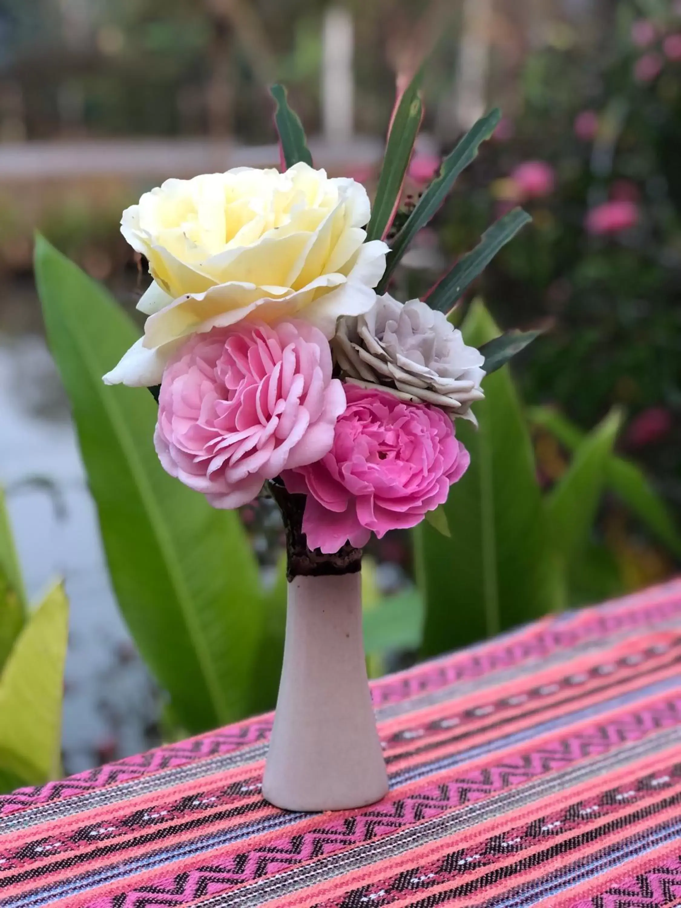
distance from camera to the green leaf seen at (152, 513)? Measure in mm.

898 mm, roughly.

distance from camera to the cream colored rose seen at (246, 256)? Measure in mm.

538 mm, roughly.

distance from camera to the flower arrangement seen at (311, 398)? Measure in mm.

541 mm, roughly.

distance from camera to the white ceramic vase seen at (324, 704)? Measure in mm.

608 mm, roughly.

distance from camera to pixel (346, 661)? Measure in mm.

611 mm, roughly.

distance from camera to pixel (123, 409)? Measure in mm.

896 mm, roughly.

